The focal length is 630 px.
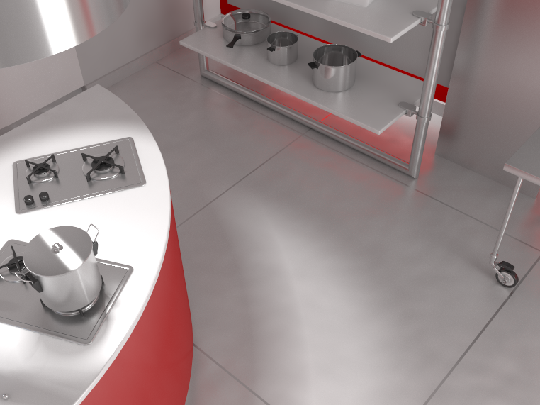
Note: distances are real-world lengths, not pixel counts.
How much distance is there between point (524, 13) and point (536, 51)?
0.62ft

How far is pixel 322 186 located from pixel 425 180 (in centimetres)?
57

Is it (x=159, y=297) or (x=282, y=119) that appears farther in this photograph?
(x=282, y=119)

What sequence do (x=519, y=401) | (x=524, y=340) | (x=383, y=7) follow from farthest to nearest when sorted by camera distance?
1. (x=383, y=7)
2. (x=524, y=340)
3. (x=519, y=401)

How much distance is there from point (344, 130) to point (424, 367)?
65.8 inches

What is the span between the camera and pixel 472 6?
3.06m

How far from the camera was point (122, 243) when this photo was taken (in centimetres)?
199

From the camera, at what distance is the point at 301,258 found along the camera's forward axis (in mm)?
3117

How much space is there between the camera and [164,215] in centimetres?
208

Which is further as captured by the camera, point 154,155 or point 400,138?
point 400,138

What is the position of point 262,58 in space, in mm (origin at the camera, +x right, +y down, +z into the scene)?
(-45, -849, 3724)

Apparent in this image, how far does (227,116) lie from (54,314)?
2418 millimetres

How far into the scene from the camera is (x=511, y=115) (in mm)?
3235

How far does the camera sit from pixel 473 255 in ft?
10.2

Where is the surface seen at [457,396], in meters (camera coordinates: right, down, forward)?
(0.75, 0.78, 2.56)

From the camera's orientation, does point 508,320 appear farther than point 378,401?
Yes

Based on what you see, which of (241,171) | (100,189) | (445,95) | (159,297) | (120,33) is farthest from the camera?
(120,33)

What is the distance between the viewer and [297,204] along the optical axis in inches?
134

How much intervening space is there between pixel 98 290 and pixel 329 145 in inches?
88.5

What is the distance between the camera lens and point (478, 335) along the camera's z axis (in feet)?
9.11

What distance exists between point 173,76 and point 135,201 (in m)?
2.42

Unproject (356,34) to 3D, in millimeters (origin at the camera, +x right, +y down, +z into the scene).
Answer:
(500, -978, 3706)

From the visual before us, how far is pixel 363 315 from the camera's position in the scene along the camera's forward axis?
286cm
